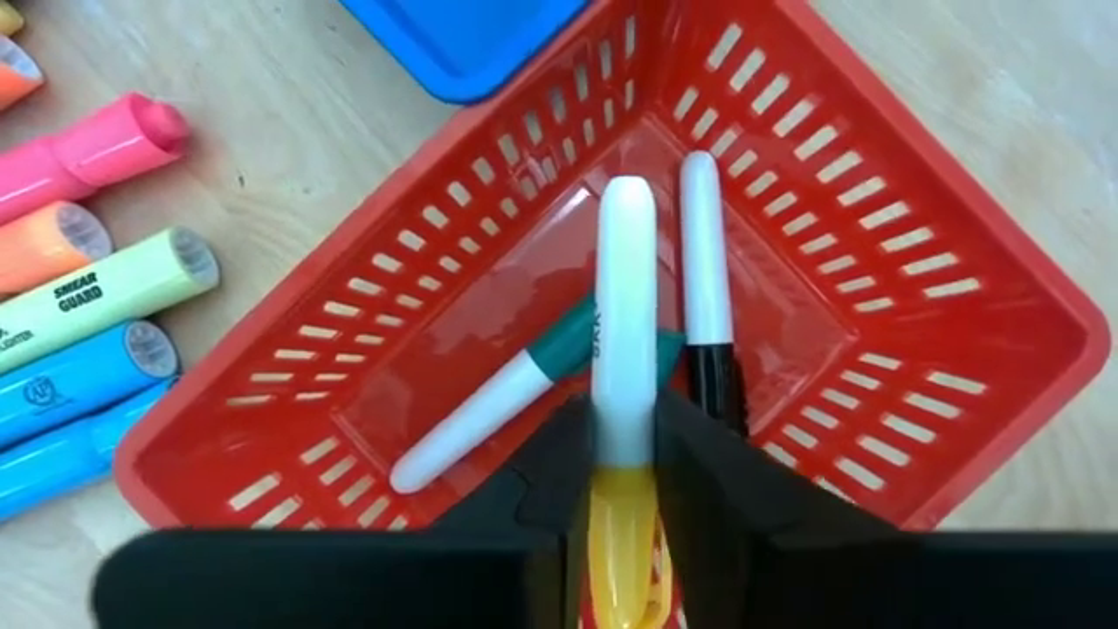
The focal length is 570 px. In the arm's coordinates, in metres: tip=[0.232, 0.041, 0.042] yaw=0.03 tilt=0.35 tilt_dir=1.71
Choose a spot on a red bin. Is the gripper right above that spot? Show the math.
Red bin: at (909, 332)
Where the gripper would land: (615, 413)
Error right in the image ≈ 0.072 m
Error up in the image ≈ 0.015 m
Image right, in the arm's axes = (cos(yaw), sin(yaw)) = (cos(0.03), sin(0.03)) = (1.000, 0.030)
Image up, in the arm's axes = (-sin(yaw), cos(yaw)) = (-0.030, 1.000)
Move = error right · image right + error up · image up = 0.072 · (1.000, 0.030) + 0.015 · (-0.030, 1.000) = (0.072, 0.017) m
New position = tip + move = (0.232, 0.041) + (0.072, 0.017) = (0.304, 0.058) m
Length of the move = √(0.072² + 0.017²) = 0.074 m
Lined up (within 0.02 m)? 0.074 ≥ 0.02, so no
